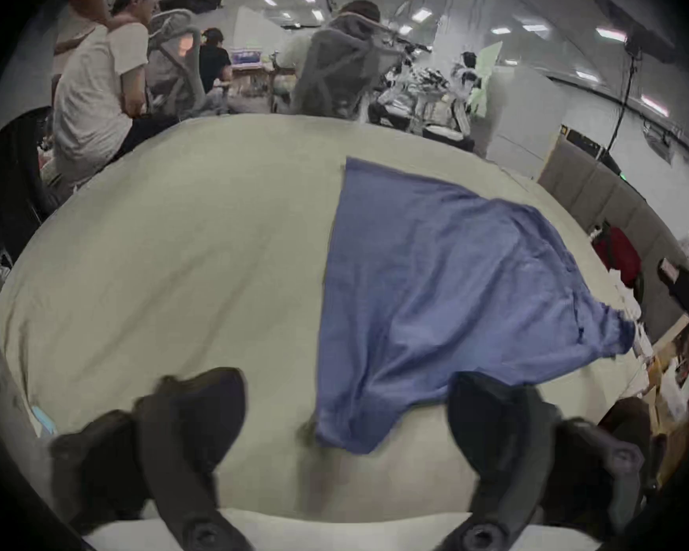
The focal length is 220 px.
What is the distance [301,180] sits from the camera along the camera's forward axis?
1.264ft

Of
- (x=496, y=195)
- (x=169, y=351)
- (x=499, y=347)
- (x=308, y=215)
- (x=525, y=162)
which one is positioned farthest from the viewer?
(x=525, y=162)

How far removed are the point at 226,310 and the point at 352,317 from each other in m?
0.123

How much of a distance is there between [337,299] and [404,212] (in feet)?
0.669

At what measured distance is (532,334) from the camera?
0.227 metres

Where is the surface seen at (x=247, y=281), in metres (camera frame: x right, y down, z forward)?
(-0.103, 0.007, 0.224)

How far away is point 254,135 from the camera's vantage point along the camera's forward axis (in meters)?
0.571

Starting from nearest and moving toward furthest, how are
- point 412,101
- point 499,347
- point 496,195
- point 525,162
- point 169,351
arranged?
point 169,351 < point 499,347 < point 496,195 < point 525,162 < point 412,101

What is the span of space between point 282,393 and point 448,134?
324.1cm

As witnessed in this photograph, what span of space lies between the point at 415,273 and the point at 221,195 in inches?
12.79

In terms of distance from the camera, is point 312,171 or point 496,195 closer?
point 312,171

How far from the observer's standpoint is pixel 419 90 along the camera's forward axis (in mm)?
2654

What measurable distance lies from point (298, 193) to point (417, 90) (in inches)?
152.49

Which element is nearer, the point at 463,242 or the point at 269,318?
the point at 269,318

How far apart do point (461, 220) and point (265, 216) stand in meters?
0.335

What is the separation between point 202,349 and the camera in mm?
167

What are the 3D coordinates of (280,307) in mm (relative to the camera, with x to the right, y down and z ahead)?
(-62, 31, 211)

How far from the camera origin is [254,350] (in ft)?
0.584

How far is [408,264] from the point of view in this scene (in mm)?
270

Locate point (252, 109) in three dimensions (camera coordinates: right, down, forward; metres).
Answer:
(-0.697, -1.252, 1.299)

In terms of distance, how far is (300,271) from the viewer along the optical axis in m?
0.243

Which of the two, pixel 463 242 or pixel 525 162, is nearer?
pixel 463 242

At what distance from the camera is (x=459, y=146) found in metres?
2.406
